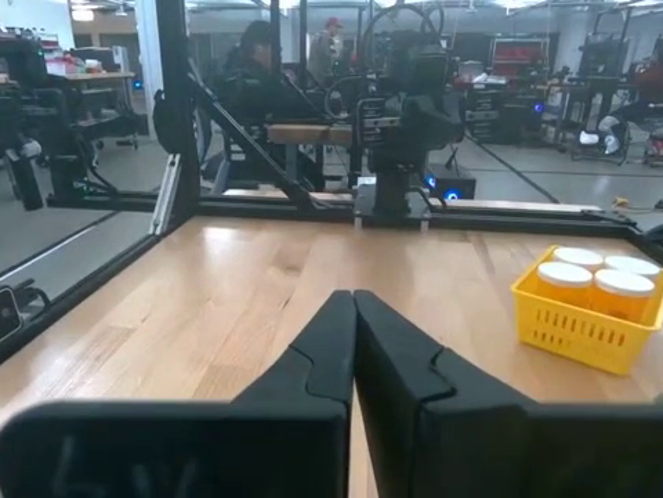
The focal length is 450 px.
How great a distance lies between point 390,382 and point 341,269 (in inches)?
20.15

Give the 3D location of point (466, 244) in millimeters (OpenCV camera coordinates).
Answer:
(203, -8, 684)

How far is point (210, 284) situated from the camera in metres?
0.535

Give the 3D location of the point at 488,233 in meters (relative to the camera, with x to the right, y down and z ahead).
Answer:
(0.254, -0.026, 0.734)

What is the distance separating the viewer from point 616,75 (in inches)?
170.99

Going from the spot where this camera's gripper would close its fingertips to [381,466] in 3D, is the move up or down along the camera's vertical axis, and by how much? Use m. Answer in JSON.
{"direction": "down", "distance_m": 0.021}

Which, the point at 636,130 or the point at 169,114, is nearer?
the point at 169,114

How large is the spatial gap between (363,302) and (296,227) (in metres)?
0.645

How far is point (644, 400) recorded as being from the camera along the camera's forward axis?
0.364 m

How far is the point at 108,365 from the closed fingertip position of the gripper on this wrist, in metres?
0.346

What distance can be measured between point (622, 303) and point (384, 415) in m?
0.407

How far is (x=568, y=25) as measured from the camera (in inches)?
167.07

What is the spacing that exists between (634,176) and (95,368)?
519.3cm

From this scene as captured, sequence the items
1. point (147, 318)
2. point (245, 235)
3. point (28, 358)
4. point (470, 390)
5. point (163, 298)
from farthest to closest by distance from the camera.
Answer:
1. point (245, 235)
2. point (163, 298)
3. point (147, 318)
4. point (28, 358)
5. point (470, 390)

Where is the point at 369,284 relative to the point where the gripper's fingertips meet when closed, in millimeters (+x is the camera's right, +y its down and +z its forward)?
(42, 25, 438)

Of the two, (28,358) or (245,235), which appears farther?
(245,235)

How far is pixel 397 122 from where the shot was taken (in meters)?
0.558

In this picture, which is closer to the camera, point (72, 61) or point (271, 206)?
point (271, 206)

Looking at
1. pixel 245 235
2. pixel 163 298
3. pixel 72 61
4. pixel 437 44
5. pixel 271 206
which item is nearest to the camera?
pixel 163 298

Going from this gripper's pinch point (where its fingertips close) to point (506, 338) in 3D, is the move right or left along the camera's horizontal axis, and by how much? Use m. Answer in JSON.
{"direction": "right", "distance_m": 0.167}

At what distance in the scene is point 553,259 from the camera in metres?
0.470

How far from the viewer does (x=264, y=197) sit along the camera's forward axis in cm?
82.8

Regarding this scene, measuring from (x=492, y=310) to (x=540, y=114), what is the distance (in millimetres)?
4655

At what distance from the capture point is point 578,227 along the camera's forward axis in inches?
28.72

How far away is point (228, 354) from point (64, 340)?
0.164m

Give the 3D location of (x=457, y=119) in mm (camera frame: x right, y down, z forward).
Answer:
(151, -155, 538)

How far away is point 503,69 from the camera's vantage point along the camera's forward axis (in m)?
4.310
